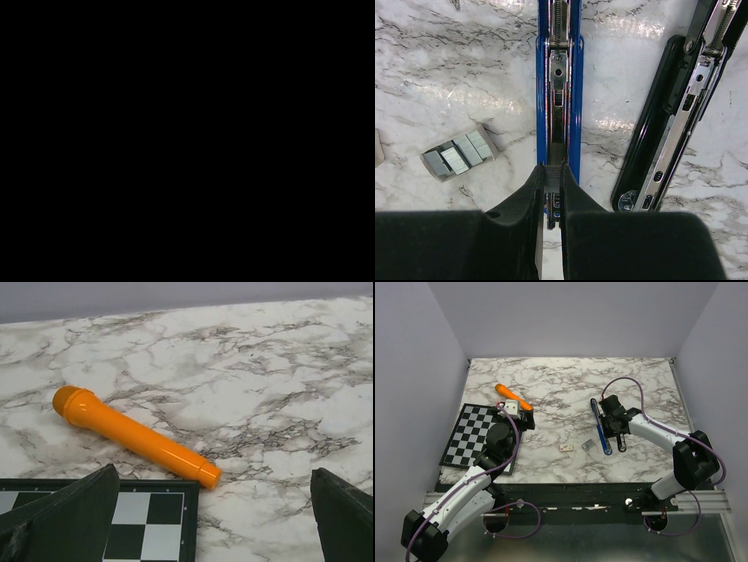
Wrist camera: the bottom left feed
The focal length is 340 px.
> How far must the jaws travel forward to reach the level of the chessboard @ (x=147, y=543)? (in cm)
Approx. 4.9 centimetres
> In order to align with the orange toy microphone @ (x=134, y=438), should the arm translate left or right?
Left
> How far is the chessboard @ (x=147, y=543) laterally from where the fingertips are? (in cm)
7.1 centimetres to the left
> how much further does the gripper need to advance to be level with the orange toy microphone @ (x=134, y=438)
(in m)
Approx. 0.169 metres
